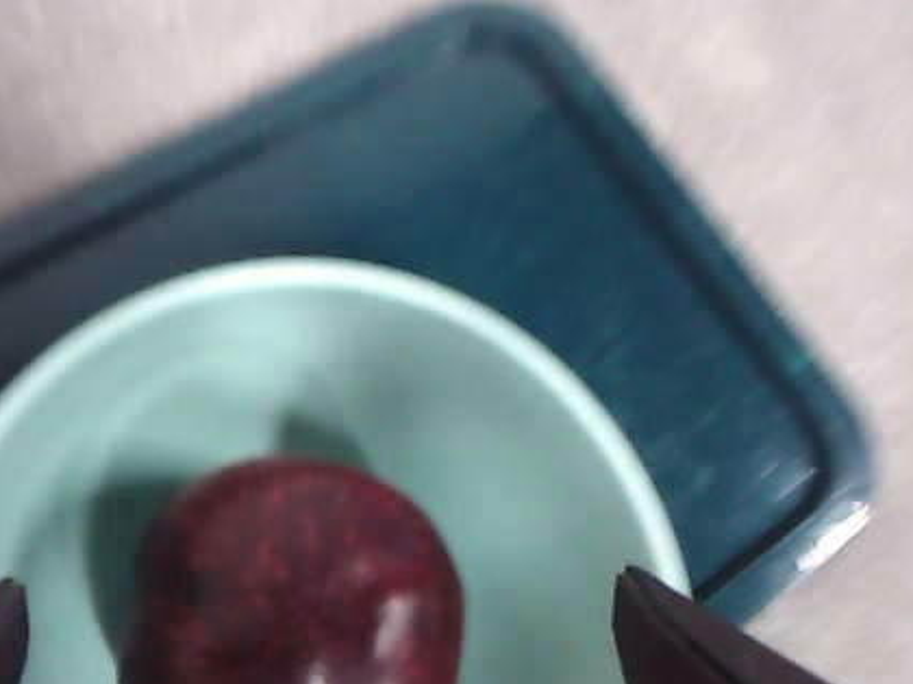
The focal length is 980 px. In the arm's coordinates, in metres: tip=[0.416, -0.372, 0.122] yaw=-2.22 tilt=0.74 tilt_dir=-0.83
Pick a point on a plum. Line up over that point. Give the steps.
Plum: at (292, 639)
Spot straight below the gripper: (302, 626)
Error right in the image ≈ -0.002 m
Error up in the image ≈ -0.001 m
Image right, in the arm's axes = (cos(yaw), sin(yaw)) = (cos(-2.22), sin(-2.22)) = (-0.605, -0.797)
Image up, in the arm's axes = (-sin(yaw), cos(yaw)) = (0.797, -0.605)
Move = error right × image right + error up × image up = -0.002 × (-0.605, -0.797) + (-0.001) × (0.797, -0.605) = (0.000, 0.002) m
New position = tip + move = (0.416, -0.372) + (0.000, 0.002) = (0.416, -0.370) m
Length of the move = √(0.000² + 0.002²) = 0.002 m
Lined up before moving (within 0.02 m)? 0.002 < 0.02, so yes
